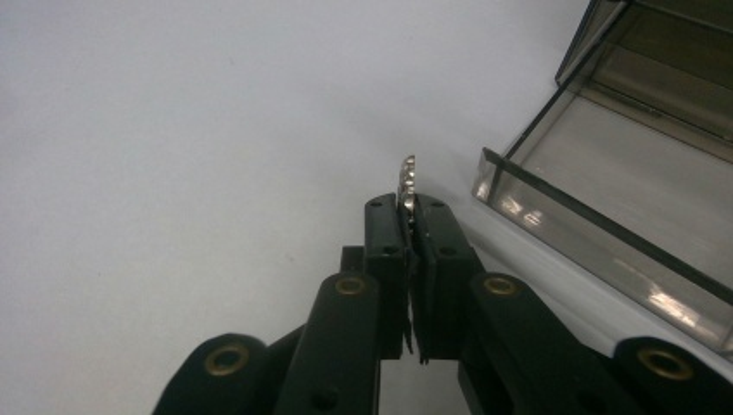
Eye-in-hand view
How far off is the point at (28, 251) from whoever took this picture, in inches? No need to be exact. 6 in
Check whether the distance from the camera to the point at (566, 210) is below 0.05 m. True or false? False
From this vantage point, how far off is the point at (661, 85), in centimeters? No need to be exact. 12 cm
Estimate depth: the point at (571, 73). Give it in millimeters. 136 mm
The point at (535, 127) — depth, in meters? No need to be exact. 0.14 m
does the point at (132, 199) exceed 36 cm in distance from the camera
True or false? False
